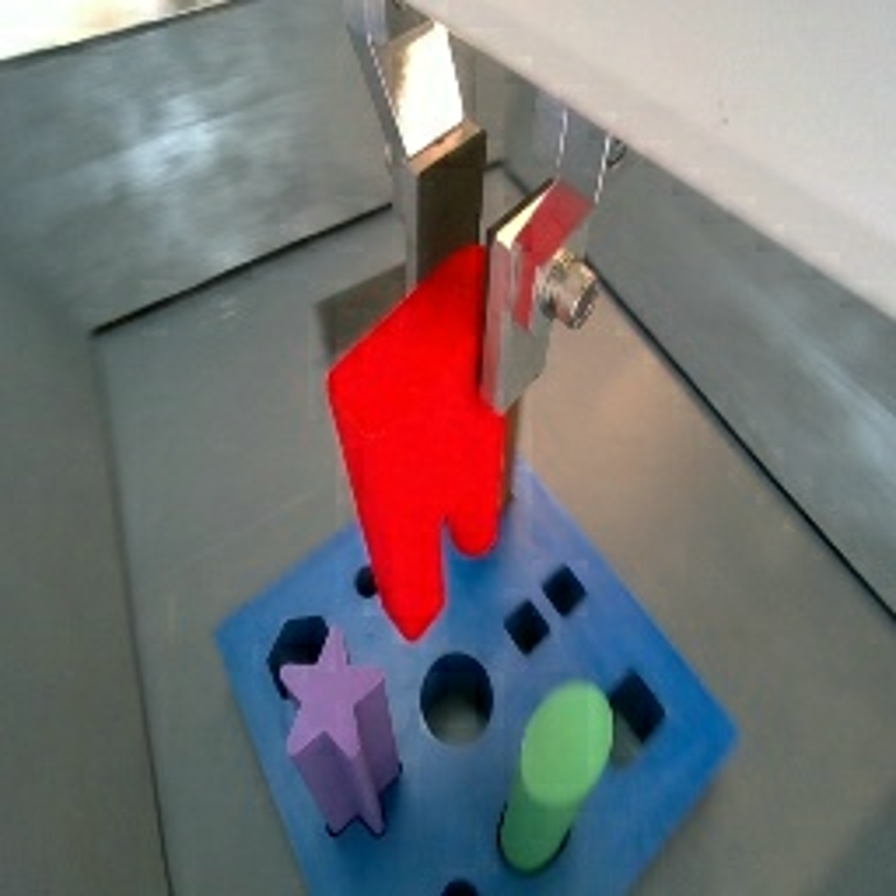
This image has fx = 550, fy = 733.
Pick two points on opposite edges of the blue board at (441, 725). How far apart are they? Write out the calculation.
True size ≈ 24.2 cm
Edge pixels: (271, 790), (667, 641)
Apparent size = √((667 − 271)² + (790 − 641)²) = 423 px
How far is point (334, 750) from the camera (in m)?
0.23
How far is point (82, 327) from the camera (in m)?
0.55
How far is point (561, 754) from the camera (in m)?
0.21
